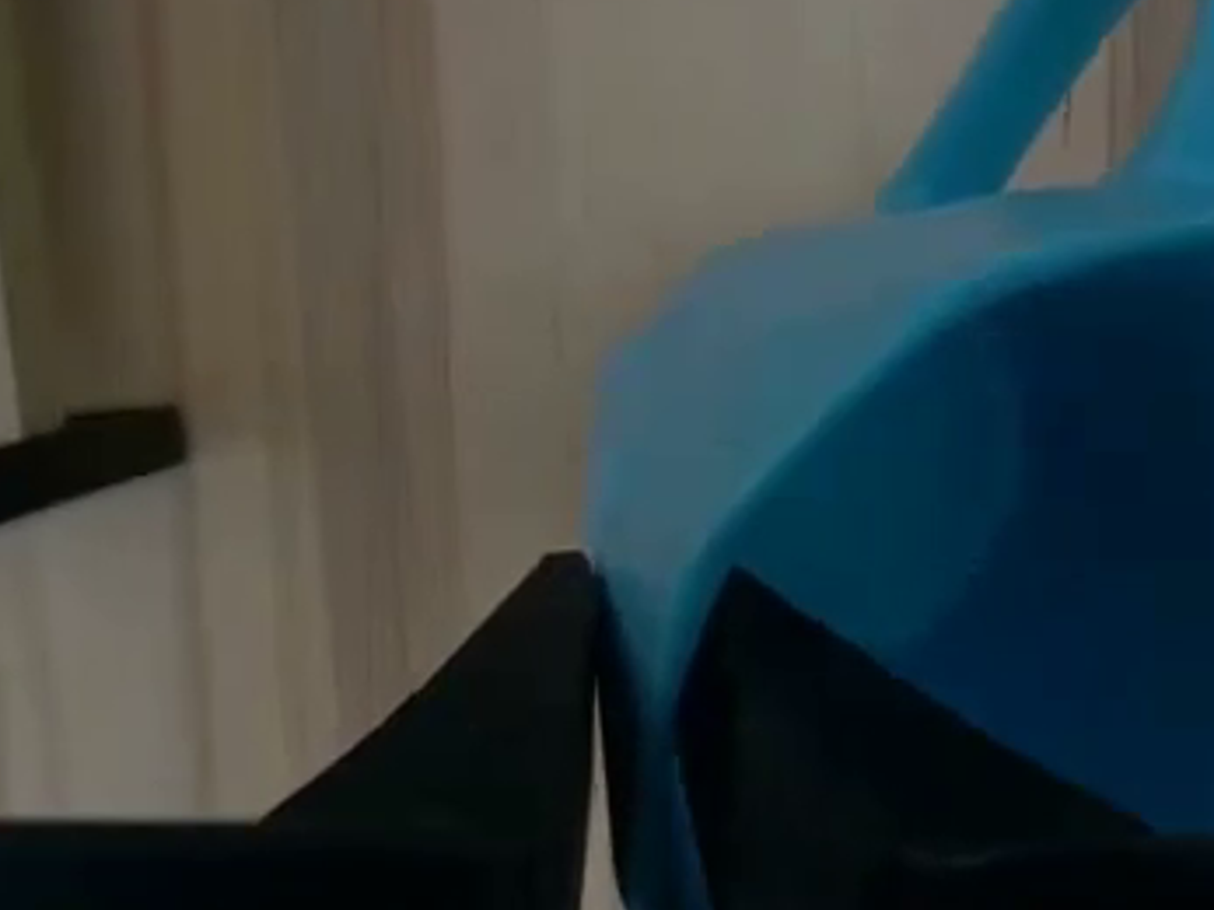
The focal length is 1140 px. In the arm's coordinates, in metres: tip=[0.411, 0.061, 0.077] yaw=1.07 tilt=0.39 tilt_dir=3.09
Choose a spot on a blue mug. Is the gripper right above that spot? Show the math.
Blue mug: at (1173, 442)
Going straight down, the gripper lands at: (698, 531)
Error right in the picture ≈ 0.060 m
Error up in the picture ≈ 0.016 m
Picture right, in the arm's axes = (cos(yaw), sin(yaw)) = (cos(1.07), sin(1.07)) = (0.480, 0.877)
Picture up, in the arm's axes = (-sin(yaw), cos(yaw)) = (-0.877, 0.480)
Move = error right · picture right + error up · picture up = 0.060 · (0.480, 0.877) + 0.016 · (-0.877, 0.480) = (0.015, 0.060) m
Goal = tip + move = (0.411, 0.061) + (0.015, 0.060) = (0.426, 0.121) m
Distance to move = √(0.015² + 0.060²) = 0.062 m
Lined up (within 0.02 m)? 0.062 ≥ 0.02, so no
